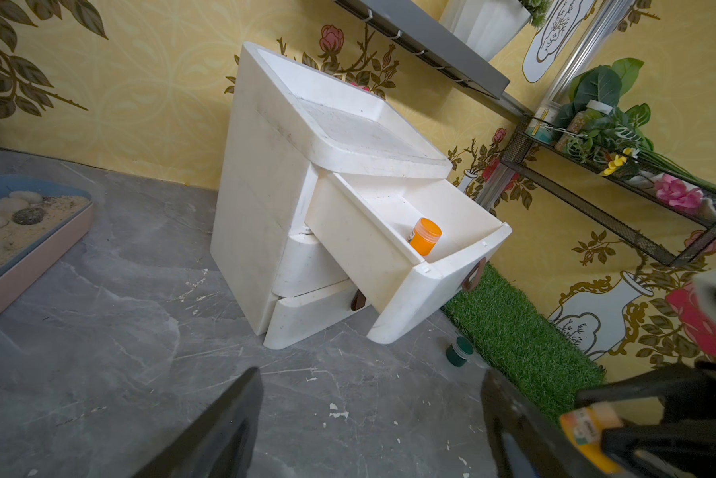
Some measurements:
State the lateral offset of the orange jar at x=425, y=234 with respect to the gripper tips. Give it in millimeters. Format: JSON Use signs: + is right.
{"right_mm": 71}

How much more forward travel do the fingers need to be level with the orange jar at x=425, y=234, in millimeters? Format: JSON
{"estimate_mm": 230}

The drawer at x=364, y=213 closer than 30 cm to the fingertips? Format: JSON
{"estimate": true}

